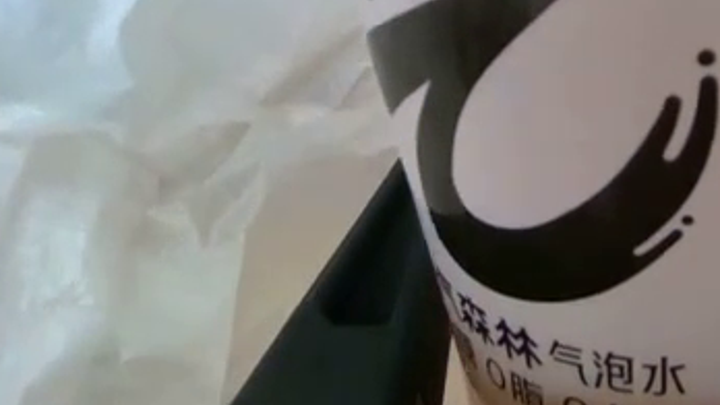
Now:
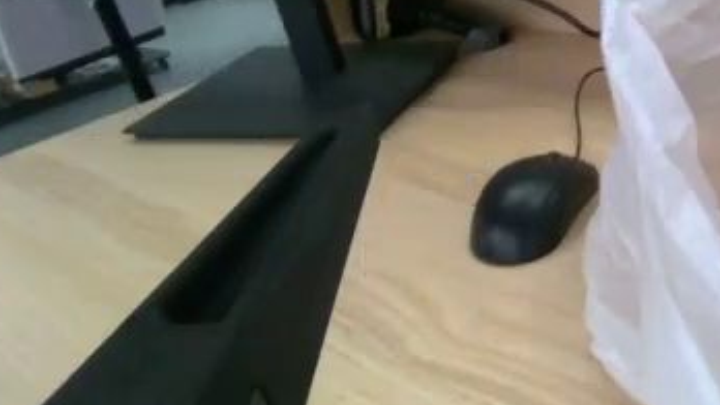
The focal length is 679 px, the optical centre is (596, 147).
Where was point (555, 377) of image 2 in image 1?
out of view
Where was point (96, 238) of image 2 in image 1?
out of view
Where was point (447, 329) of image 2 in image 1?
out of view
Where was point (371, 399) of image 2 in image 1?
out of view
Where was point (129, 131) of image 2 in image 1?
out of view
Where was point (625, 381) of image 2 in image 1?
out of view
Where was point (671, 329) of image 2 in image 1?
out of view
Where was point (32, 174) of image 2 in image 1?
out of view
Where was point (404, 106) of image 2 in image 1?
out of view
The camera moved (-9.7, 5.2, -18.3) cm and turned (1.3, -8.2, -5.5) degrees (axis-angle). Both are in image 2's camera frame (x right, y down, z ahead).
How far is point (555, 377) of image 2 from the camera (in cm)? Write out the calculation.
In image 1: out of view, so can't triangulate
Depth ~ 28.5 cm
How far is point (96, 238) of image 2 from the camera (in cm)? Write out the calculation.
In image 1: out of view, so can't triangulate
Depth ~ 43.0 cm
